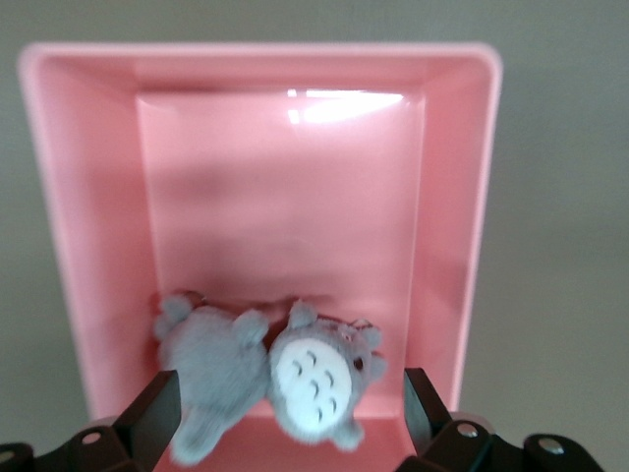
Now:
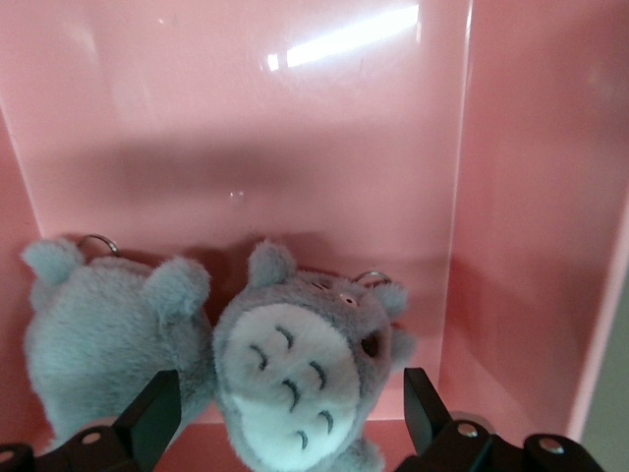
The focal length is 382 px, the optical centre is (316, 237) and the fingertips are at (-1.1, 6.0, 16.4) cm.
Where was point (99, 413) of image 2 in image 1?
[211, 397]
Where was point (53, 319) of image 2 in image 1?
[183, 342]
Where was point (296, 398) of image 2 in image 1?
[317, 391]
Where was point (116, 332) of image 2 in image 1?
[220, 352]
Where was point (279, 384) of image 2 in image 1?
[309, 383]
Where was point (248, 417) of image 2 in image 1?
[289, 401]
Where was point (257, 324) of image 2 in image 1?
[296, 349]
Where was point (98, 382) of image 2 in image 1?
[211, 379]
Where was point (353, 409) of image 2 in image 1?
[347, 399]
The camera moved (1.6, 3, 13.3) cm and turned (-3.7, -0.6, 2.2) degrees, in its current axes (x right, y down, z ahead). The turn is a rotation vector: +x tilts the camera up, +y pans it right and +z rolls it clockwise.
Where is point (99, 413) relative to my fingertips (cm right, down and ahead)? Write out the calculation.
Match in image 1: (211, 397)
Lens distortion: small
Without the rotation = (211, 397) rotated by (3.7, 0.6, -2.2) degrees = (223, 372)
Disparity in x = 223 - 99 = 124 px
Pixels from centre = 223 - 316 = -93 px
Depth = (focal length * move right - pixels from centre * move ahead) / disparity = (382 * 1.6 - (-93) * 13.3) / 124 = (611.2 - (-1236.9)) / 124 = 1848.1 / 124 = 14.9 cm
Right of the camera ≈ -8.6 cm
Down from the camera ≈ 7.0 cm
From the fingertips = (right, down, depth) - fingertips = (-8.6, 7.0, 14.9) - (-1.1, 6.0, 16.4) = (-7.5, 1.0, -1.5) cm
Is that point where the fingertips would close? no
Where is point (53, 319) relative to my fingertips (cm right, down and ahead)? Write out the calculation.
Match in image 1: (183, 342)
Lens distortion: small
Without the rotation = (183, 342) rotated by (3.7, 0.6, -2.2) degrees = (193, 320)
Disparity in x = 193 - 53 = 140 px
Pixels from centre = 193 - 316 = -123 px
Depth = (focal length * move right - pixels from centre * move ahead) / disparity = (382 * 1.6 - (-123) * 13.3) / 140 = (611.2 - (-1635.9)) / 140 = 2247.1 / 140 = 16.1 cm
Right of the camera = (x - centre x) * depth / focal length = (53 - 316) * 16.1 / 382 = -11.1 cm
Down from the camera = (y - centre y) * depth / focal length = (319 - 237) * 16.1 / 382 = 3.5 cm
From the fingertips = (right, down, depth) - fingertips = (-11.1, 3.5, 16.1) - (-1.1, 6.0, 16.4) = (-10.0, -2.5, -0.3) cm
Is that point where the fingertips would close? no
